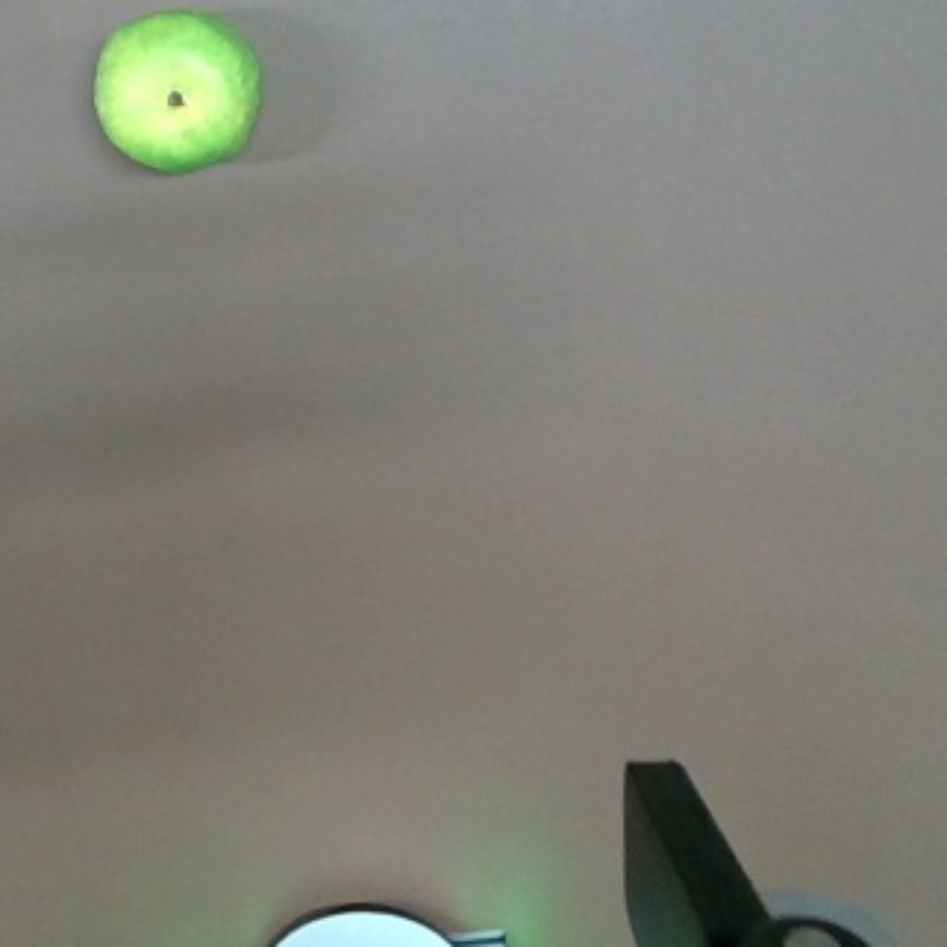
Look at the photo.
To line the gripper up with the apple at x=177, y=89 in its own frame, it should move 7.1 centimetres left and 14.6 centimetres up.
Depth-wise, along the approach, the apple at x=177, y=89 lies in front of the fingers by 37.4 centimetres.
